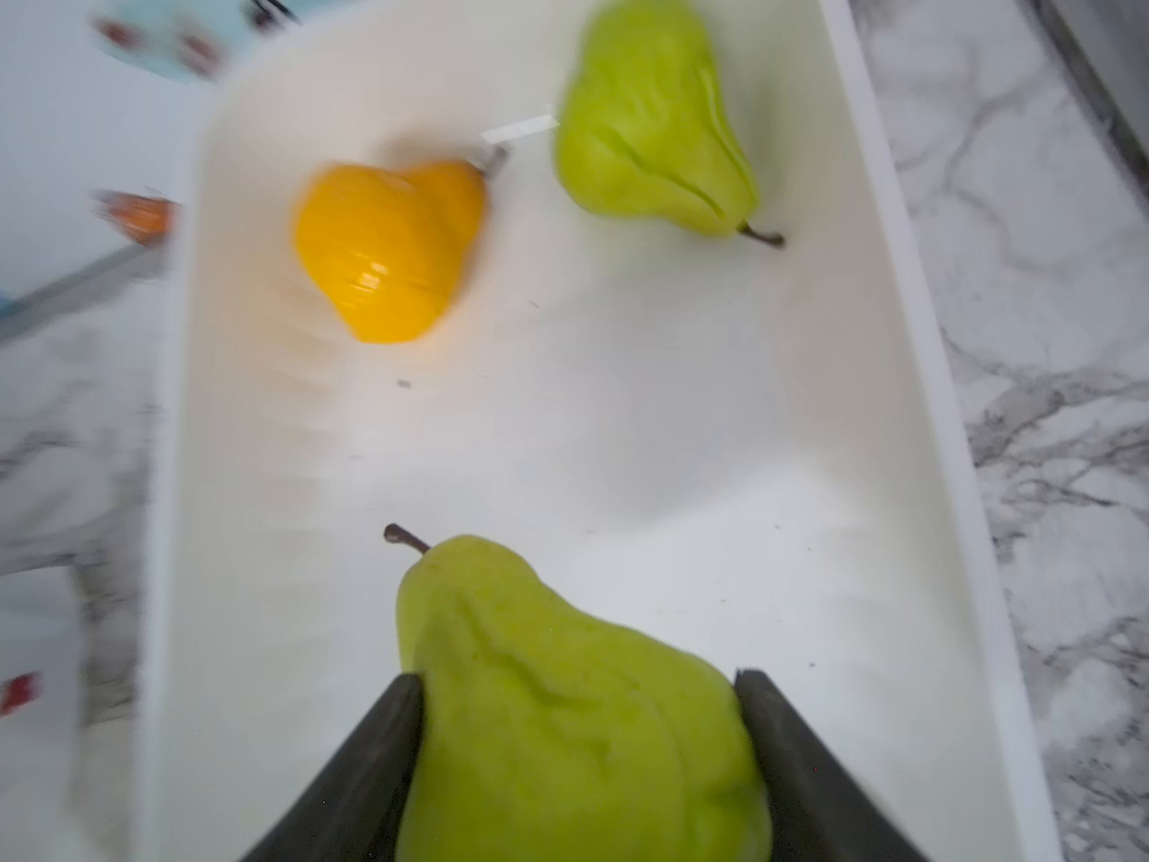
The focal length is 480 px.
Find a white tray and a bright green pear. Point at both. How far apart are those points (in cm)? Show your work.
White tray: pixel (671, 406), depth ≈ 20.0 cm
Bright green pear: pixel (588, 754), depth ≈ 6.9 cm
Gap across the image ≈ 6.6 cm
Depth gap = 20.0 - 6.9 = 13.1 cm
Distance = √(gap across the image² + depth gap²) = √(6.6² + 13.1²) = 14.7 cm
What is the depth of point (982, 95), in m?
0.192
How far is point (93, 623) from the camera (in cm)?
25.6
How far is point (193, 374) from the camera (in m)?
0.178
